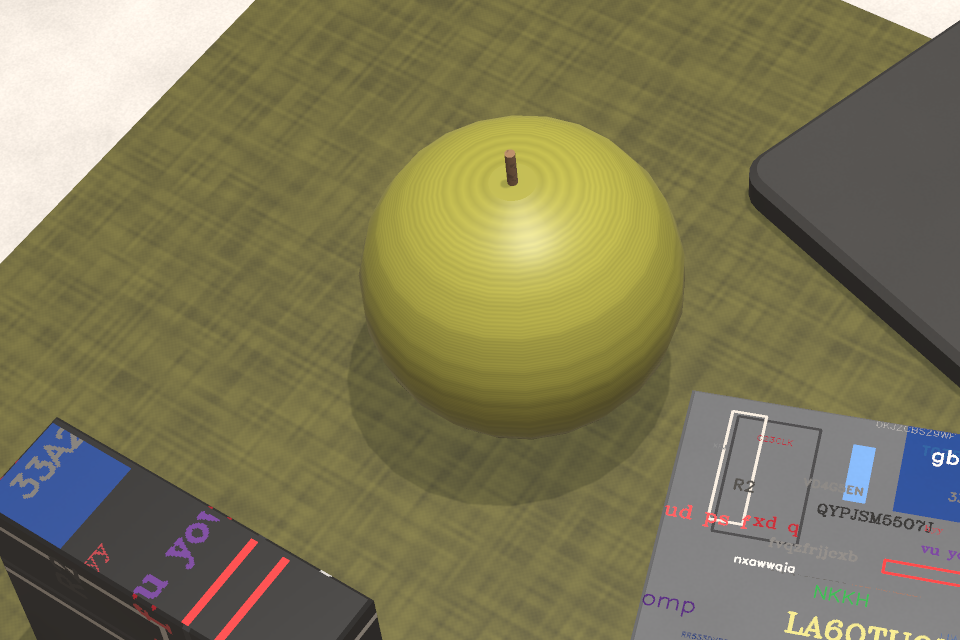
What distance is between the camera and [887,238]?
63.9 centimetres

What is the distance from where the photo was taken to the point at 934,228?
640 millimetres

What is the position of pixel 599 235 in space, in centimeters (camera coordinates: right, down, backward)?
(2.7, -1.9, -57.7)

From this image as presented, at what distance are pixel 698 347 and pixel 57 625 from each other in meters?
0.177

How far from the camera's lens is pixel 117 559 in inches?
20.82

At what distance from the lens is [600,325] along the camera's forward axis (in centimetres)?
57.7

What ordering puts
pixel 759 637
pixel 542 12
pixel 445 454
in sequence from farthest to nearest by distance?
pixel 542 12 > pixel 445 454 > pixel 759 637

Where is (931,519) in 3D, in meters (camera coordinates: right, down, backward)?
(0.093, 0.041, -0.521)

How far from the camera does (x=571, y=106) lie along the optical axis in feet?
2.262

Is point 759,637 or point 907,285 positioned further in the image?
point 907,285

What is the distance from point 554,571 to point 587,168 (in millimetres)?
97

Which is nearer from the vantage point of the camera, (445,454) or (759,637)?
(759,637)

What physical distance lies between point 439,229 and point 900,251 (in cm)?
12.9

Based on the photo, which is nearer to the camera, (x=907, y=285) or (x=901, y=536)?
(x=901, y=536)

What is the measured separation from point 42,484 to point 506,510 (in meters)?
0.124

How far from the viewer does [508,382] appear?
22.85 inches

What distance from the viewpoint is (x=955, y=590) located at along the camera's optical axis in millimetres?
511

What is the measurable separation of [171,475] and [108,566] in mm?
100

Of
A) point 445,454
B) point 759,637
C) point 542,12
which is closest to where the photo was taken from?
point 759,637

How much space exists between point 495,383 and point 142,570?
99mm

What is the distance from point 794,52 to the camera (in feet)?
2.281

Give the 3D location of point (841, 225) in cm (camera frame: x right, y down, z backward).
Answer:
(9.2, -2.4, -64.3)

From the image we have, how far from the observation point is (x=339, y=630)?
20.26 inches
